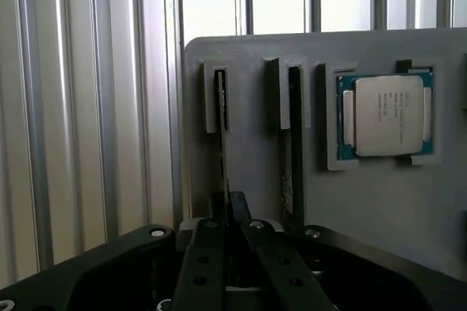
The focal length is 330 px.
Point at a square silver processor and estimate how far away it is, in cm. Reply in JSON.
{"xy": [388, 102], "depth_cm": 16.7}
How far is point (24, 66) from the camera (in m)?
0.177
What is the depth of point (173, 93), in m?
0.181
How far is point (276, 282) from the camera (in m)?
0.077
